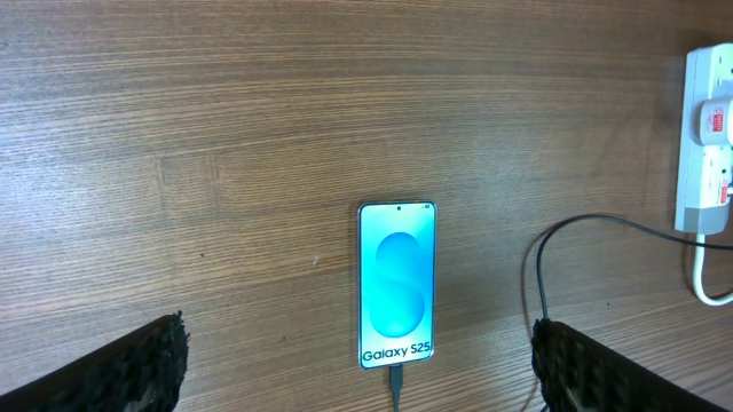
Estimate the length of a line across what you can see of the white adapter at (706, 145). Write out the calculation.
Actual size ≈ 22.5 cm
Endpoints: (700, 244), (712, 47)
Apparent size = √((712 - 700)² + (244 - 47)²) = 197 px
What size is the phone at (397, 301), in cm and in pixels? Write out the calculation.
Actual size ≈ 14.3 cm
Endpoints: (397, 203), (397, 363)
Apparent size = 363 - 203 = 160 px
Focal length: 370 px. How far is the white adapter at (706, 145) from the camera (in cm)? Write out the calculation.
Distance = focal length · actual size / apparent size = 370 · 22.5 / 197 = 42.3 cm
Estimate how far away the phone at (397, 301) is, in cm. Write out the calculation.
Distance = focal length · actual size / apparent size = 370 · 14.3 / 160 = 33.1 cm
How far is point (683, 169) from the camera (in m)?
0.419
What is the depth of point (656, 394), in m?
0.061
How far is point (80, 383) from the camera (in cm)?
6.2
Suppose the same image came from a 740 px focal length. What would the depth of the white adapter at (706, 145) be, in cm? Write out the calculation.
Distance = focal length · actual size / apparent size = 740 · 22.5 / 197 = 84.5 cm
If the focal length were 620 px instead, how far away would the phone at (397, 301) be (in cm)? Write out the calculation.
Distance = focal length · actual size / apparent size = 620 · 14.3 / 160 = 55.4 cm
